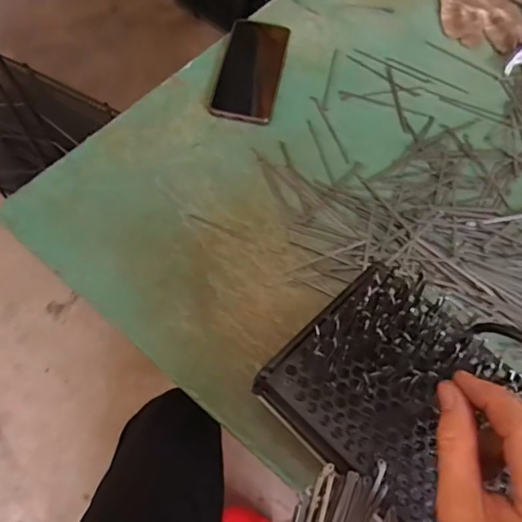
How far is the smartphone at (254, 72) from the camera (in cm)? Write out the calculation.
Edges: (262, 22), (238, 120)
True span parallel to the image plane ~ 12.6 cm
Span in the image = sqrt((262 - 238)**2 + (120 - 22)**2) = 101 px
Focal length ~ 500 px
Distance from the camera = focal length * true span / span in the image = 500 * 12.6 / 101 = 62.4 cm
